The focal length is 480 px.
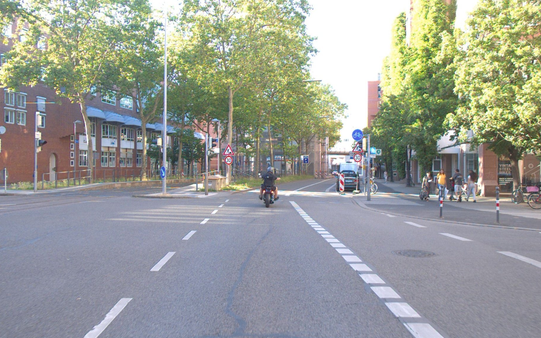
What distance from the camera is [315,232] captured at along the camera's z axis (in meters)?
11.3

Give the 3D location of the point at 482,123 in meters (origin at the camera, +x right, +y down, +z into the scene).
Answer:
(9.67, -1.97, 21.70)

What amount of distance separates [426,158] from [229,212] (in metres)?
21.2

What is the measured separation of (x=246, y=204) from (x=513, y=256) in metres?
13.6

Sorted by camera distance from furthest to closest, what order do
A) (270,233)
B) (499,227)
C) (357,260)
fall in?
1. (499,227)
2. (270,233)
3. (357,260)

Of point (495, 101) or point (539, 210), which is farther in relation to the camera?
point (495, 101)

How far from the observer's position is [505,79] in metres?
27.5

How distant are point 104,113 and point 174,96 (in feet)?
62.3

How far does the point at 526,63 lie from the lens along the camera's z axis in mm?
21971

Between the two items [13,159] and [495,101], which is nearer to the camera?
[495,101]

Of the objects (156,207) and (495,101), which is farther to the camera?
(495,101)

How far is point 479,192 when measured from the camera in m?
29.3

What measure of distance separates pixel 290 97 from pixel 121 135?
30399mm

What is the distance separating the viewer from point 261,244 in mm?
9274

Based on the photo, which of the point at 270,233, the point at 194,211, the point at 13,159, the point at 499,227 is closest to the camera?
the point at 270,233

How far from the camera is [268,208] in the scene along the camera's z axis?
1850cm

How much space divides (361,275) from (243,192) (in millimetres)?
23142

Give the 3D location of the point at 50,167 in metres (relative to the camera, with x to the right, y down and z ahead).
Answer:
(-25.63, -0.19, 55.55)

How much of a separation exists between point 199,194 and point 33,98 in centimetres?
3530

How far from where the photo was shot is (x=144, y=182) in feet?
138

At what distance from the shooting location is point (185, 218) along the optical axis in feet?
47.2

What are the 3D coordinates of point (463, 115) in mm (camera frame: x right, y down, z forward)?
(9592, -2518, 23737)

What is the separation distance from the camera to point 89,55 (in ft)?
116
